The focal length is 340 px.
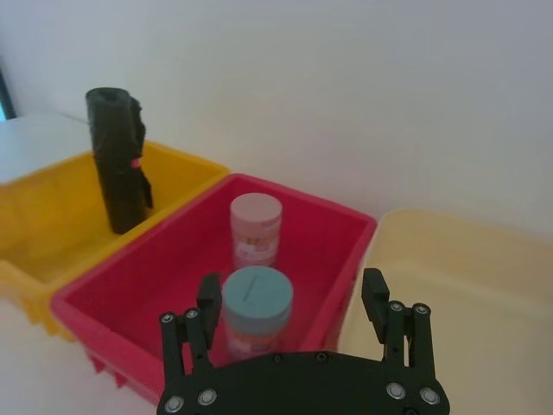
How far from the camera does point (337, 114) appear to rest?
41.8cm

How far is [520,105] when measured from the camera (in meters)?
0.33

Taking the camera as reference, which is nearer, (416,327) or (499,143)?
(416,327)

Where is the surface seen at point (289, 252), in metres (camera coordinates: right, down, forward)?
(0.013, 0.052, 0.396)

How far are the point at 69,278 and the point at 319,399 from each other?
22.6 cm

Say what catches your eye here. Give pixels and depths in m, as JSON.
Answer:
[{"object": "garbage bag", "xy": [117, 163], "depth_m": 0.349}, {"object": "blue-lidded jar", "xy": [253, 311], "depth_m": 0.224}, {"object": "red bin", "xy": [163, 259], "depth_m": 0.323}]

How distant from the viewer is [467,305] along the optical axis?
0.35 meters

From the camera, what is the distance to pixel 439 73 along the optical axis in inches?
13.68

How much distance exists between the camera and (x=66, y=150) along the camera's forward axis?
56.5 cm

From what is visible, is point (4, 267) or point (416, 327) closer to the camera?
point (416, 327)

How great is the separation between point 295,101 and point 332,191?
0.430ft

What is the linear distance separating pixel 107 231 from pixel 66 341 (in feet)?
0.49

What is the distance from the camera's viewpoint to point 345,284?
270 mm

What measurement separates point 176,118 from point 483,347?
19.85 inches

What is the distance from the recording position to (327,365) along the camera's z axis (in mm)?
109

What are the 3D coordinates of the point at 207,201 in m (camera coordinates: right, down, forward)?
(-0.075, -0.006, 0.362)

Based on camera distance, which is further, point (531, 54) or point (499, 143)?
point (499, 143)

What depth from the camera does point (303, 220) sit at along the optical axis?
38.3cm
